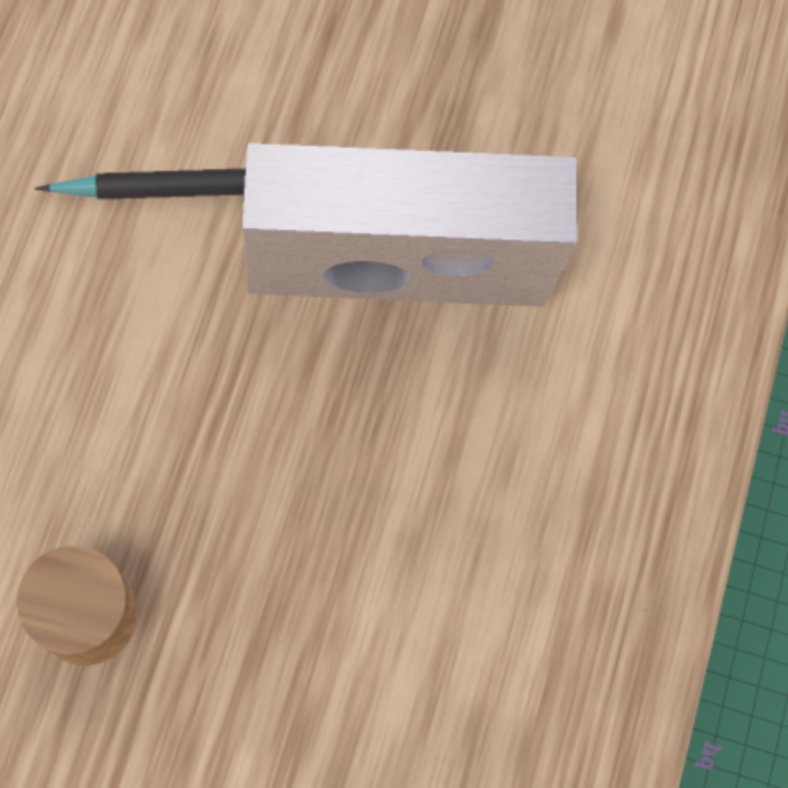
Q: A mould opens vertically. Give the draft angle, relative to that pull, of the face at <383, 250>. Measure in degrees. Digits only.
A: 0
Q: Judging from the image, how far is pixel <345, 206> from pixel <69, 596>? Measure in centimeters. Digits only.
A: 17.9
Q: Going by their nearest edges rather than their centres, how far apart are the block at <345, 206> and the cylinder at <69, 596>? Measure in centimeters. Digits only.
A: 13.0
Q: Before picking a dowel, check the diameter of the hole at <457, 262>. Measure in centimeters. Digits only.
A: 2.8
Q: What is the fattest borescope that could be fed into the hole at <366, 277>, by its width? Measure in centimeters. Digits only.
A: 3.5
